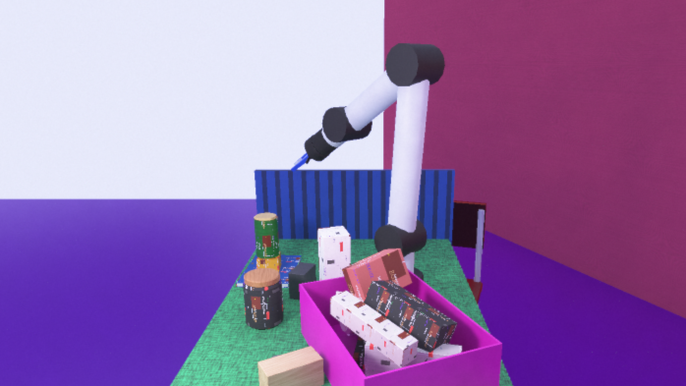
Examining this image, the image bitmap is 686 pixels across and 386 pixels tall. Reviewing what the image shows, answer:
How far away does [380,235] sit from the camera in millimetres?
1318

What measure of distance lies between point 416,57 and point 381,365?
2.196ft

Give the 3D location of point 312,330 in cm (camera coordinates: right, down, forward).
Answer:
(-6.4, 28.8, 104.8)

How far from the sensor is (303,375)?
3.030ft

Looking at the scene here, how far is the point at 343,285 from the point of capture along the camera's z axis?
1149 mm

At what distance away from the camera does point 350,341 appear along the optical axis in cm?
109.5

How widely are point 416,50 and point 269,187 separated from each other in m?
0.774

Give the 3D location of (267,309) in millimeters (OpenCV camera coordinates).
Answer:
(-170, 266, 1144)

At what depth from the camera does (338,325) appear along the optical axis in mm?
1163

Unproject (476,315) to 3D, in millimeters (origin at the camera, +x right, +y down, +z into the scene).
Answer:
(323, 298, 1195)

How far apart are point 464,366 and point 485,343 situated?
0.271ft

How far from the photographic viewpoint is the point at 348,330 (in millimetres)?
1040

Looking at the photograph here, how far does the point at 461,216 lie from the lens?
2.345 meters

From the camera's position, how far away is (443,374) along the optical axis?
82.2 centimetres

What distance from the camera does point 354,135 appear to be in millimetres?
1419

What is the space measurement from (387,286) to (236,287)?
0.562 meters
